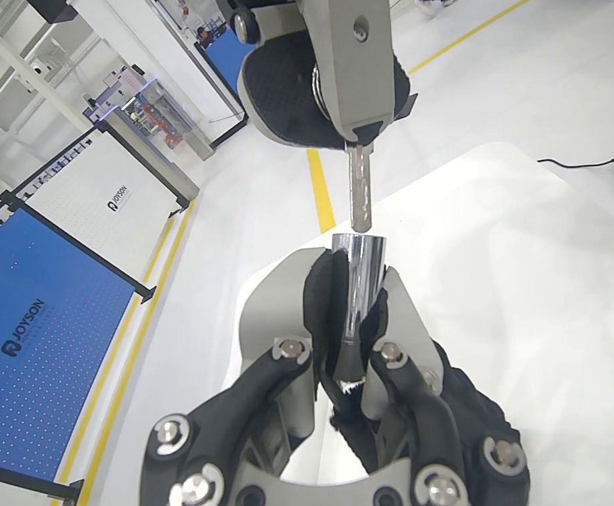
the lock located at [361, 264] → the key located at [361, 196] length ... 0.024m
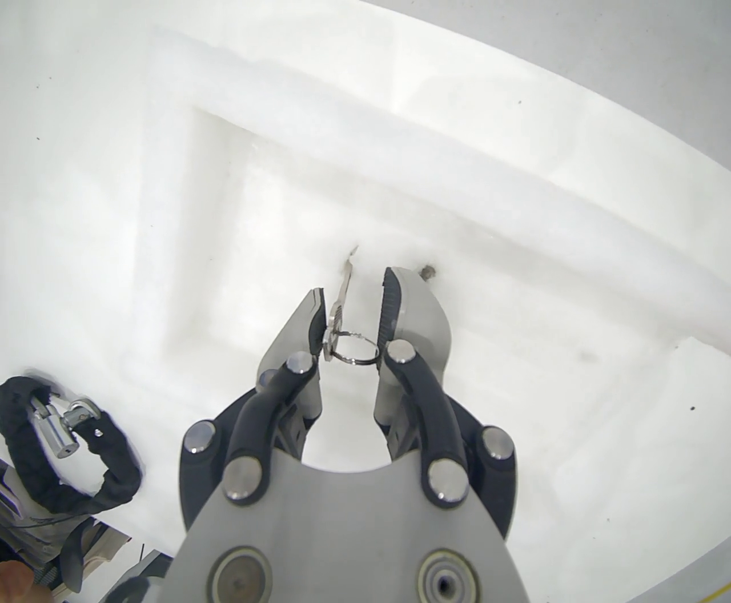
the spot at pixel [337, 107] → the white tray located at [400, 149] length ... 0.034m
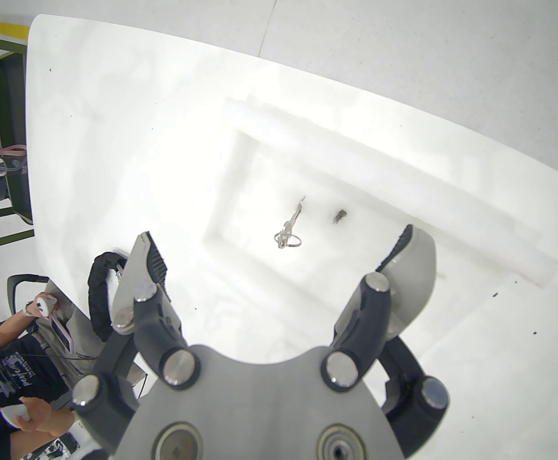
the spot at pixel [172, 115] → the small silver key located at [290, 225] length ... 0.190m
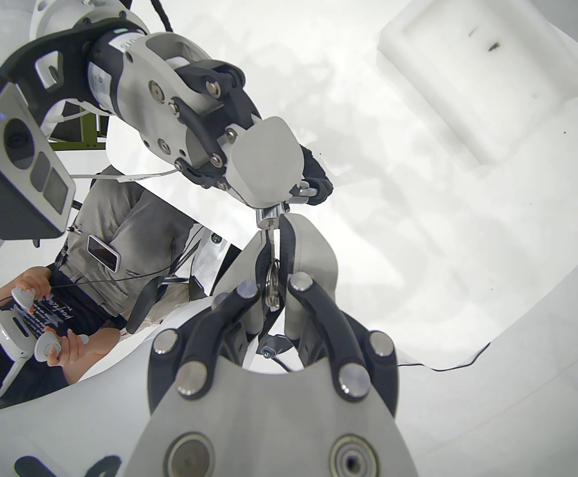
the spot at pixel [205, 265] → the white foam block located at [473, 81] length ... 0.964m
